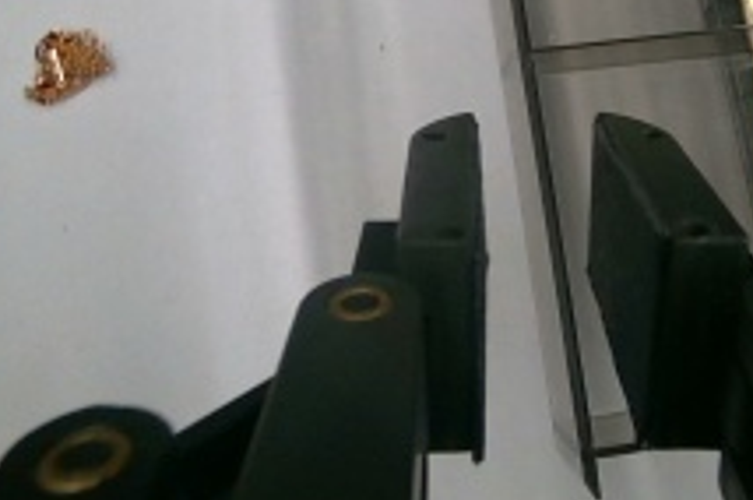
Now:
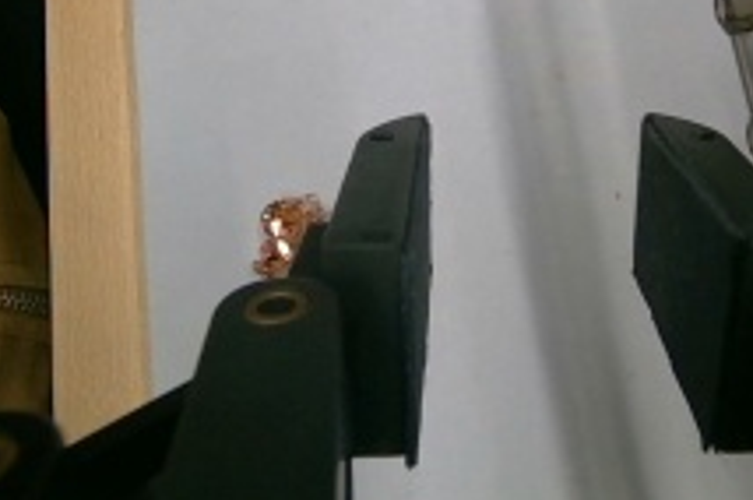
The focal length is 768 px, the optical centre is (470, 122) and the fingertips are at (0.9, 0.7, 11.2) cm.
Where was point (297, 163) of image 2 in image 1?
out of view
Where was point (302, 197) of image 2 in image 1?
[80, 31]
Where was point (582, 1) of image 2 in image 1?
out of view
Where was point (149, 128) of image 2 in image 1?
out of view
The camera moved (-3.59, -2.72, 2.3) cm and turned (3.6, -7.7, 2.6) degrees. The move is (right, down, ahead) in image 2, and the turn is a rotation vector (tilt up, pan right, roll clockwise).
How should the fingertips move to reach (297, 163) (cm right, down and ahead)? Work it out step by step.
In image 1: out of view, so can't triangulate
Depth ≈ 20.9 cm
Right of the camera = (x - centre x) * depth / focal length = (297 - 470) * 20.9 / 768 = -4.7 cm
Down from the camera = (y - centre y) * depth / focal length = (163 - 122) * 20.9 / 768 = 1.1 cm
From the fingertips = (right, down, depth) - fingertips = (-4.7, 1.1, 20.9) - (0.9, 0.7, 11.2) = (-5.6, 0.4, 9.7) cm
Would the fingertips close on that exact spot? no
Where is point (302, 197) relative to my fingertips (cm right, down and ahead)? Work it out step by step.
In image 1: (80, 31)
Lens distortion: small
Corrected for the turn = (80, 31) rotated by (-3.6, 7.7, -2.6) degrees = (201, 98)
Shift in x = 201 - 302 = -101 px
Pixels from centre = 201 - 470 = -269 px
Depth = (focal length * move right - pixels from centre * move ahead) / shift = (768 * (-3.59) - (-269) * 2.3) / (-101) = (-2757.12 - (-618.7)) / (-101) = -2138.42 / (-101) = 21.2 cm
Right of the camera = (x - centre x) * depth / focal length = (302 - 470) * 21.2 / 768 = -4.6 cm
Down from the camera = (y - centre y) * depth / focal length = (197 - 122) * 21.2 / 768 = 2.1 cm
From the fingertips = (right, down, depth) - fingertips = (-4.6, 2.1, 21.2) - (0.9, 0.7, 11.2) = (-5.5, 1.4, 10.0) cm
Would the fingertips close on that exact spot? no
